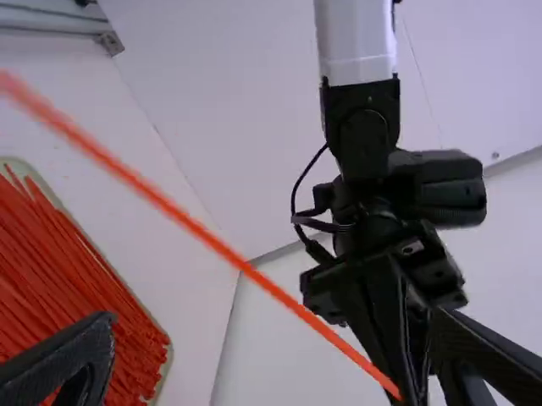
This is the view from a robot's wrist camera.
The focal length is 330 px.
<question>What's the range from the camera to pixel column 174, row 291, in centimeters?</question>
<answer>61.8 centimeters</answer>
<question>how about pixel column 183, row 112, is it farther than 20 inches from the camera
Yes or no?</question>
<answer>Yes</answer>
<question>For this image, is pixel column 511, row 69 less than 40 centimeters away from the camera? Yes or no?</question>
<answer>No</answer>
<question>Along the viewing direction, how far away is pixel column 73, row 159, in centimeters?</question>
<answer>50.5 centimeters</answer>
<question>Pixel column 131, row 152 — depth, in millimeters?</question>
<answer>665 millimeters</answer>
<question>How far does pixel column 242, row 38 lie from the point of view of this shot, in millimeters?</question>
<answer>710 millimeters</answer>
